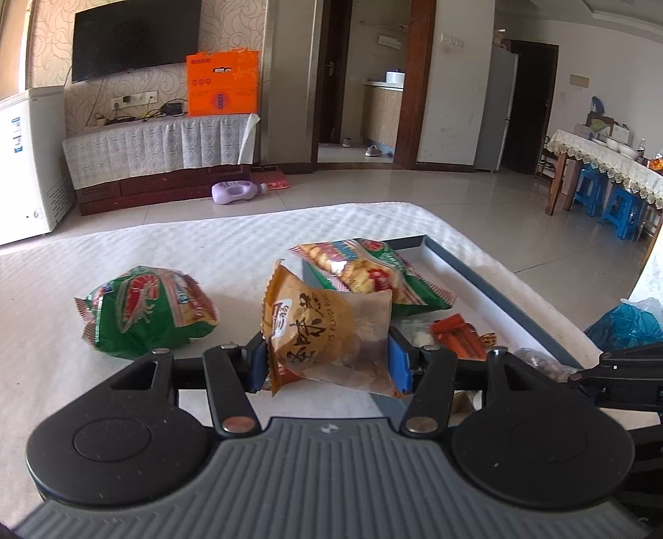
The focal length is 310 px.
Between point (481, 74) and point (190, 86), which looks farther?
point (481, 74)

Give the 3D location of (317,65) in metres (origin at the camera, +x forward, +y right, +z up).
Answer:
(1.978, -0.110, 1.435)

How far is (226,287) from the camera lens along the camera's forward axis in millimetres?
343

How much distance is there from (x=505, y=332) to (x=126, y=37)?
241.8cm

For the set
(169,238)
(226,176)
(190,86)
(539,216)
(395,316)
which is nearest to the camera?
(395,316)

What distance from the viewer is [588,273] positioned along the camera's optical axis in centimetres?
150.8

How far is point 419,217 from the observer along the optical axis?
1.848 ft

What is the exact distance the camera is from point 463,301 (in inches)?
13.69

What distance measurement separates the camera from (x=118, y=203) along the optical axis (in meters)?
1.585

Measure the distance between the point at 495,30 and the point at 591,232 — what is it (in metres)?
2.395

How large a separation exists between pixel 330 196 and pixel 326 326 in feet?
6.415

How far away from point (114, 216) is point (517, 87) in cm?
526.7

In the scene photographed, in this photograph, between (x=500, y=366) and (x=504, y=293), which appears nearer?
(x=500, y=366)

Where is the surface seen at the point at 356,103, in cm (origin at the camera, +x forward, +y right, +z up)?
(357.5, 31.5, 196.3)

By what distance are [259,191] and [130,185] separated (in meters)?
0.834

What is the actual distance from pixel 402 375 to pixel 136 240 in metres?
0.452

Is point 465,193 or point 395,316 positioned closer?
point 395,316

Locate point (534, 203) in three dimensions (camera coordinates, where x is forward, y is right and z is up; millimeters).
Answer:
(2561, 2002, 553)

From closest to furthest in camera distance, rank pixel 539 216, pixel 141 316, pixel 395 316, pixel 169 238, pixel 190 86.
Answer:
pixel 141 316
pixel 395 316
pixel 169 238
pixel 190 86
pixel 539 216

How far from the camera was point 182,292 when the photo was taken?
0.239m

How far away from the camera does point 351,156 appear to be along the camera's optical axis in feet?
10.064

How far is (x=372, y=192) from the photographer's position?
7.203 ft

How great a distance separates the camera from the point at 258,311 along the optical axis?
315mm
